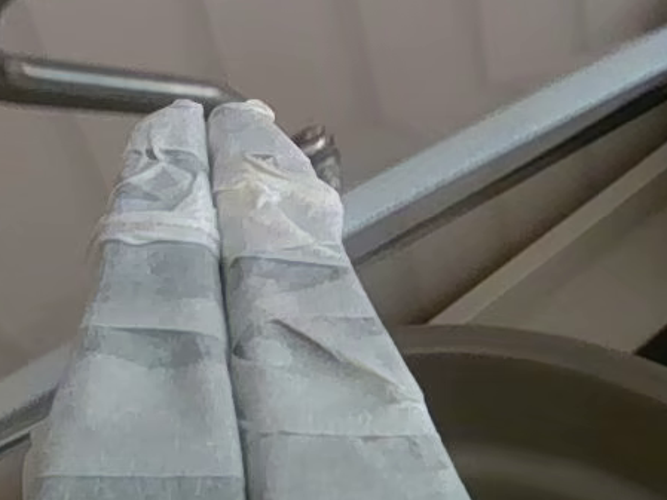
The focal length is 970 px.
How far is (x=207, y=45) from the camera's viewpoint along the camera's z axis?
1.320 feet

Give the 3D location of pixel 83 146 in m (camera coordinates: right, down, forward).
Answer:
(-0.104, -0.043, 0.391)

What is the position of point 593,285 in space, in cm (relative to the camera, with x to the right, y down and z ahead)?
(13.9, 1.9, 58.0)

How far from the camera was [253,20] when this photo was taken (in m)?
0.411

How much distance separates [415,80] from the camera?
0.488 m

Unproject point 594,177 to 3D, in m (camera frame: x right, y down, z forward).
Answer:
(0.149, -0.044, 0.610)

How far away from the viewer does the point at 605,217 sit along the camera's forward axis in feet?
1.939

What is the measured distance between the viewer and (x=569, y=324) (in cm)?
56.5

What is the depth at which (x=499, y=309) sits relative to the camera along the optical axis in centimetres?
56.3

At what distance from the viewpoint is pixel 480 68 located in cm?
51.2

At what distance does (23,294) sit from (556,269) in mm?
308

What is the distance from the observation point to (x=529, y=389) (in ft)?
1.406

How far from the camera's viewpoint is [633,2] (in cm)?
56.2
